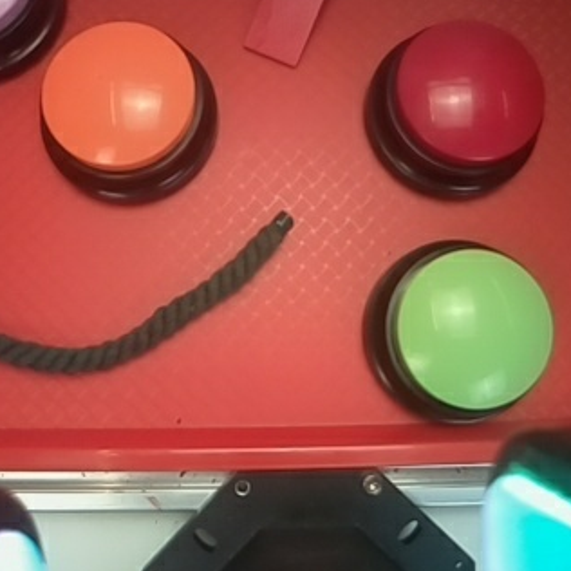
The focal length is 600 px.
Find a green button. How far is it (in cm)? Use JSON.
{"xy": [468, 322], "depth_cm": 26.0}
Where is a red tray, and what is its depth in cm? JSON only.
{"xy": [268, 385], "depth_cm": 28.8}
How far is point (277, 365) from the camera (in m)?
0.288
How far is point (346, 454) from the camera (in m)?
0.274
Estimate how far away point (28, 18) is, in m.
0.278
